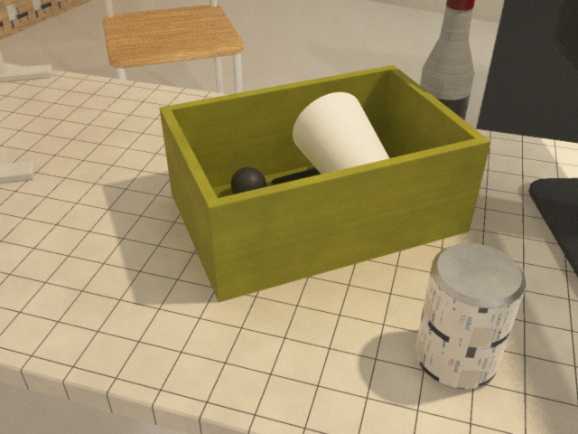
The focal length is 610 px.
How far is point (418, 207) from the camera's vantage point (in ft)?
2.116

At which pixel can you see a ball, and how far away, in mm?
(247,180), 712 mm

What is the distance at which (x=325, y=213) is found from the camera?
1.962 feet

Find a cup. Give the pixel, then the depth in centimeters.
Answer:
[337, 134], 64.4 centimeters

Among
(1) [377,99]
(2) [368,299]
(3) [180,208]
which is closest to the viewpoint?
(2) [368,299]

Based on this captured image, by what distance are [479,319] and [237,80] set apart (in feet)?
5.612

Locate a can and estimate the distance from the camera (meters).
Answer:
[468, 315], 0.475 meters

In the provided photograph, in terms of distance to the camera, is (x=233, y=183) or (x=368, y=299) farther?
(x=233, y=183)

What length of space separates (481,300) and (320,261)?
0.205m

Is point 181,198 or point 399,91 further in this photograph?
point 399,91

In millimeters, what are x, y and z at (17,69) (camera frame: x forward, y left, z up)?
(1013, 452, 246)

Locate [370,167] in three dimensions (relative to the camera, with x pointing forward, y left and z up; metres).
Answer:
(0.590, -0.079, 0.048)

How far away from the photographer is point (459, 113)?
72.5 cm

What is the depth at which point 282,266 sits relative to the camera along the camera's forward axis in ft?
2.027

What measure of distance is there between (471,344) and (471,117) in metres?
2.211

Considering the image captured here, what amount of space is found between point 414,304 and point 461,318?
0.439ft

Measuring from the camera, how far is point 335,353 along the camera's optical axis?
56.3 cm

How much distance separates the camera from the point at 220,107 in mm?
702

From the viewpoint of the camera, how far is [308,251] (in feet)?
2.035

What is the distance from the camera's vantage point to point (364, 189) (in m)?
0.599
